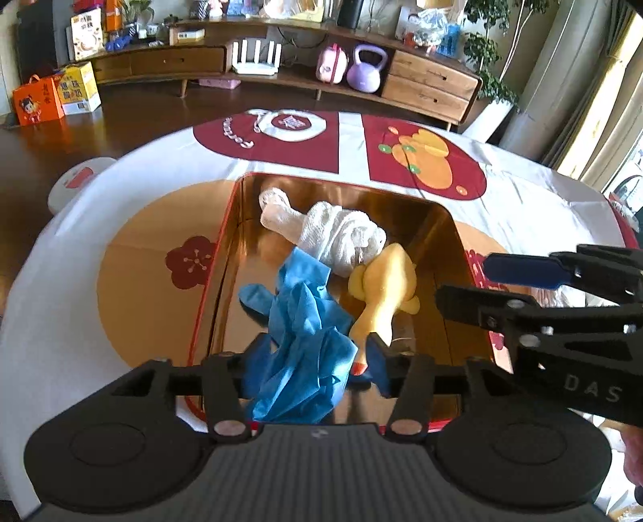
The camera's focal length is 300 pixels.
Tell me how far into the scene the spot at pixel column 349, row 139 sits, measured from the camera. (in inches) 15.9 in
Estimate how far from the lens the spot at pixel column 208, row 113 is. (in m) 1.326 m
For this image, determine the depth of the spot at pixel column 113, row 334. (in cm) 18.8 cm
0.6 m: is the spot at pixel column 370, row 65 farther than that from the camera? Yep
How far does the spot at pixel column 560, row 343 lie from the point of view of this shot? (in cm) 6.8 cm
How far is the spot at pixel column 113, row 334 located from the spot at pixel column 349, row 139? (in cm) 37.7 cm
